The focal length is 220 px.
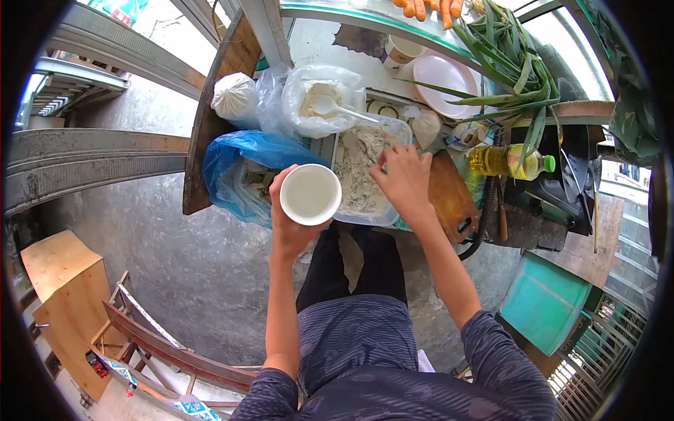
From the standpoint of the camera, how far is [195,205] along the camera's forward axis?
0.289 meters

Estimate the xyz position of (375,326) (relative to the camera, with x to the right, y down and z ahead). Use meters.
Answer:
(0.088, 0.277, 0.445)

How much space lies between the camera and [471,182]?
505mm

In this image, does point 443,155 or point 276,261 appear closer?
point 276,261

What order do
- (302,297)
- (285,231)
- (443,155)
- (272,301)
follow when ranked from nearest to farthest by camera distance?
(285,231) < (272,301) < (443,155) < (302,297)

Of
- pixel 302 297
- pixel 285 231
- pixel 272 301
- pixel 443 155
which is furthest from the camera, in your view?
pixel 302 297

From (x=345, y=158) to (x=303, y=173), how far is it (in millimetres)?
168

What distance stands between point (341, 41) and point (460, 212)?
498 millimetres

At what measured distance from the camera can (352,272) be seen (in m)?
1.403

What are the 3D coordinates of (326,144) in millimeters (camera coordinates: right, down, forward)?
(-23, -129, 430)

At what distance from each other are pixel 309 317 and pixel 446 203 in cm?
44.0

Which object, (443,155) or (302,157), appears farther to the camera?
(443,155)

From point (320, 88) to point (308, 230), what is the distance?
0.792 ft

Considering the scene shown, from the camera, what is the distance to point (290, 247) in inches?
11.61

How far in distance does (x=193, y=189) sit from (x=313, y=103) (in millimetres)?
250

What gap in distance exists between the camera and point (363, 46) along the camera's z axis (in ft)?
1.208

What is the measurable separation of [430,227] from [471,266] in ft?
6.017

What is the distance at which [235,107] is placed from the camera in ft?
0.843

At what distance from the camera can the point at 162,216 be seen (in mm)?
1204

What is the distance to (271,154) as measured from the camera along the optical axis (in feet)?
0.923

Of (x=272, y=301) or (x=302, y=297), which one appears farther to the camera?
(x=302, y=297)

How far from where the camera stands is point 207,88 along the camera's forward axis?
0.241 m

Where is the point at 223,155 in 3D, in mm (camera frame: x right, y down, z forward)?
(-165, -75, 277)
